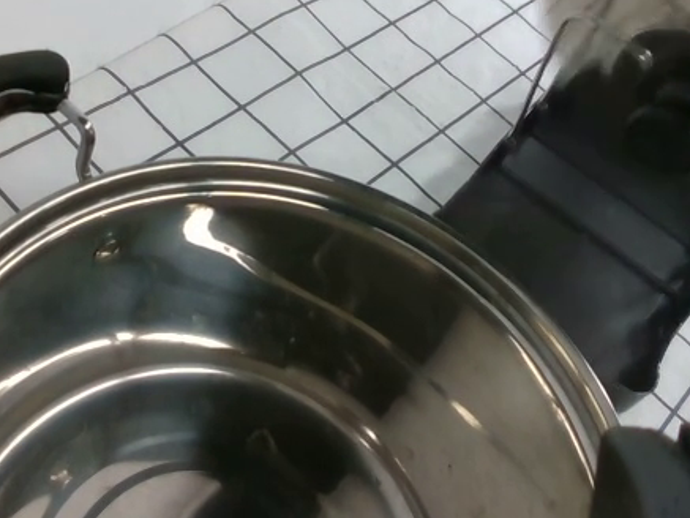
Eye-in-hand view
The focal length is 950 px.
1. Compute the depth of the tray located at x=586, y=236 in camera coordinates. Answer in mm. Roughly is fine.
537 millimetres
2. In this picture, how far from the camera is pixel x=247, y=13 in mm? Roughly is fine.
576 millimetres
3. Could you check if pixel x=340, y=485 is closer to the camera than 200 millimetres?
No
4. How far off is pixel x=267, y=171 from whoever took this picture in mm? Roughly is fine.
334 millimetres
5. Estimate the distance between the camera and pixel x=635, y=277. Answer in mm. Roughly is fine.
530 millimetres
